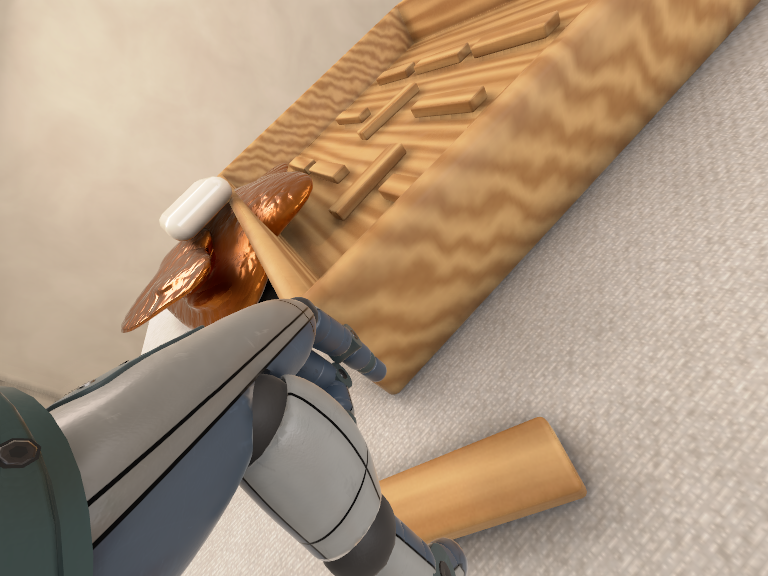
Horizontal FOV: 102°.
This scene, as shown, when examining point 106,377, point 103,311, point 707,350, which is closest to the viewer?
point 106,377

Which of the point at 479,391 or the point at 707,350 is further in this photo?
the point at 479,391

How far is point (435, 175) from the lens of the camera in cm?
21.4

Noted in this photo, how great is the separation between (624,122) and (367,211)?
1.079 ft

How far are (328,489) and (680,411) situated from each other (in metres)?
0.202

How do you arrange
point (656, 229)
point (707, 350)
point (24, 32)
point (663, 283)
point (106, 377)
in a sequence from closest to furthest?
1. point (106, 377)
2. point (707, 350)
3. point (663, 283)
4. point (656, 229)
5. point (24, 32)

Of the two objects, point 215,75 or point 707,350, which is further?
point 215,75

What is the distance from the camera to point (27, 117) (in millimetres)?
1473

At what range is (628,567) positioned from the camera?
14.9 centimetres

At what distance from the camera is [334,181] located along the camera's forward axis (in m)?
0.651

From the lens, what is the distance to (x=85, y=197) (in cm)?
167.5

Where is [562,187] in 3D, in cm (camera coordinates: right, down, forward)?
(15.9, -8.9, 27.7)

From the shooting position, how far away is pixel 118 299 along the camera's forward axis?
1.921 metres

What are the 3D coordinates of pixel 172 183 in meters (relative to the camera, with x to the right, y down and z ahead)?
(-1.242, -0.614, 1.832)

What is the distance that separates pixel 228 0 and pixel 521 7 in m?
1.744

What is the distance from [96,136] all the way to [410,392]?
219.1cm

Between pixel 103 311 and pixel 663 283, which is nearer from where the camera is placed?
pixel 663 283

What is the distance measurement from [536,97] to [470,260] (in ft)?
0.410

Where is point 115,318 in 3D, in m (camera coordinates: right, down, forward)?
(-1.680, 0.191, 1.952)

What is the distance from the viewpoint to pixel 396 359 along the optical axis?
0.849ft

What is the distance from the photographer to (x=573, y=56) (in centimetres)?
22.7

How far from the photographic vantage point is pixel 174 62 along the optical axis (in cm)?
164.2

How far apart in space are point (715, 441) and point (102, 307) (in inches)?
100.86
